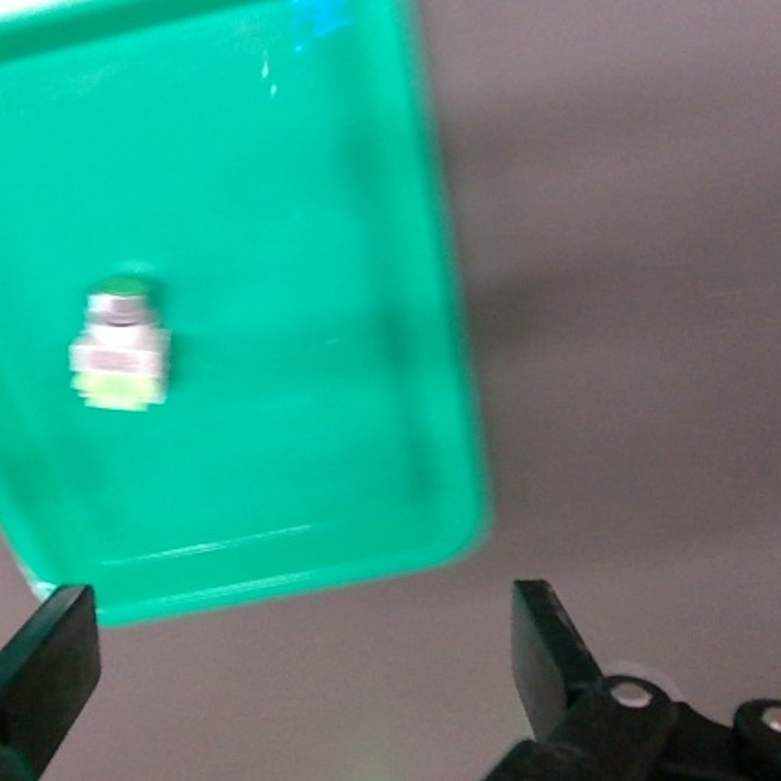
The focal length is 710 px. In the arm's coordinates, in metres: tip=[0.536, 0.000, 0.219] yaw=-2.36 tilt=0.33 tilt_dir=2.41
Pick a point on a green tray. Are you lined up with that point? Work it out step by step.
Green tray: pixel (193, 122)
Spot straight below the gripper: (322, 304)
Offset right in the picture ~ -0.056 m
Offset up in the picture ~ 0.092 m
Picture right, in the arm's axes = (cos(yaw), sin(yaw)) = (cos(-2.36), sin(-2.36)) = (-0.710, -0.704)
Picture up, in the arm's axes = (-sin(yaw), cos(yaw)) = (0.704, -0.710)
Move = offset right * picture right + offset up * picture up = -0.056 * (-0.710, -0.704) + 0.092 * (0.704, -0.710) = (0.105, -0.026) m
New position = tip + move = (0.536, 0.000) + (0.105, -0.026) = (0.641, -0.026) m
Length of the move = sqrt(0.105**2 + (-0.026)**2) = 0.108 m
Lined up (within 0.02 m)? 0.108 >= 0.02, so no
